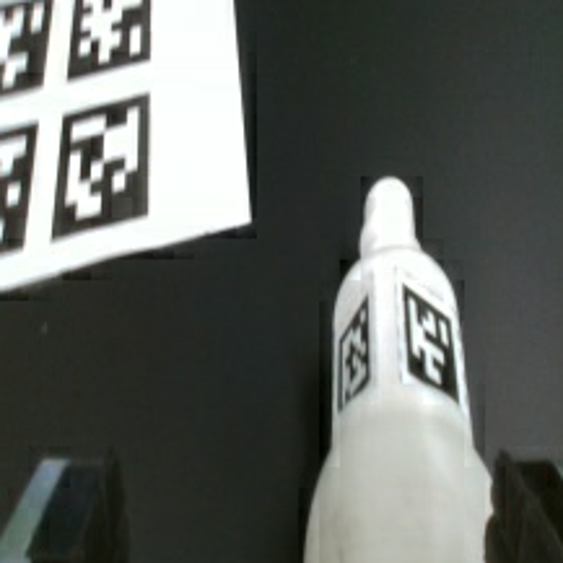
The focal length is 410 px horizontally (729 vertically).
depth of the point at column 208, row 45
A: 239 mm B: 423 mm
A
Range to the point at column 444, row 494?
A: 26 mm B: 101 mm C: 52 mm
B
Verify: the point at column 123, row 356 has smaller depth from the camera than the point at column 419, row 398.
A: No B: Yes
A
